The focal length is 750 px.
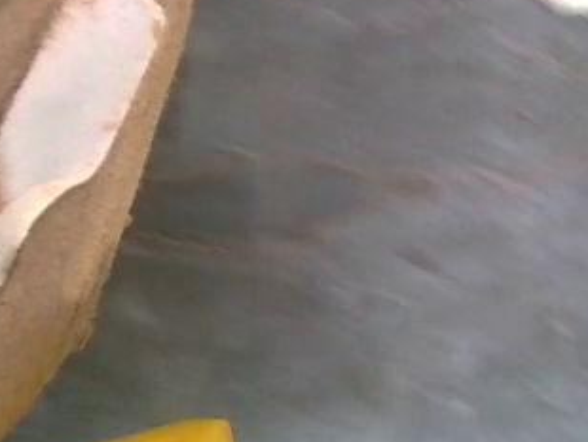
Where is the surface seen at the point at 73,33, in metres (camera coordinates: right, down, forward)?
(-0.024, -0.021, 0.086)

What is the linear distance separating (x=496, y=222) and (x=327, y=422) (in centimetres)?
5.0

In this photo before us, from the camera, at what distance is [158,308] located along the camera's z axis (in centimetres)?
13.6

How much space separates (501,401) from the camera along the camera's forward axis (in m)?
0.146

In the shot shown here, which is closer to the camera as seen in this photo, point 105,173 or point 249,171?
point 105,173

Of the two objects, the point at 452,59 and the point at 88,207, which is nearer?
the point at 88,207

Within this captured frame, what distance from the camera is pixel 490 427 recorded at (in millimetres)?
146

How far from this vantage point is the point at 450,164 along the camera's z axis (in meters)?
0.144

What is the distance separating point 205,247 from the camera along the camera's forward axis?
13.7 cm

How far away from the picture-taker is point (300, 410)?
5.53 inches

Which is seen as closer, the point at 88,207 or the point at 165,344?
the point at 88,207

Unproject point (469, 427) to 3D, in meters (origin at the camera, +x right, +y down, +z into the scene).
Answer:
(0.035, 0.041, 0.145)

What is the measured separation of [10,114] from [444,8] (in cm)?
8.8

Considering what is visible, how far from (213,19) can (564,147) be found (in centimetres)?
7.4

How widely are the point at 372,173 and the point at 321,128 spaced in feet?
0.043

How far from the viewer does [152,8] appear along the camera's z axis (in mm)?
87

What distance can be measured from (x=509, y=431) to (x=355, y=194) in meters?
0.057

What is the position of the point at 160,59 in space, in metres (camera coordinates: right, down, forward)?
(-0.015, -0.019, 0.088)

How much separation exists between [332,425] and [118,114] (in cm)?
7.9

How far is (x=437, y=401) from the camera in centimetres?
14.4

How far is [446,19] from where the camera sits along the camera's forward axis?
14.3 centimetres
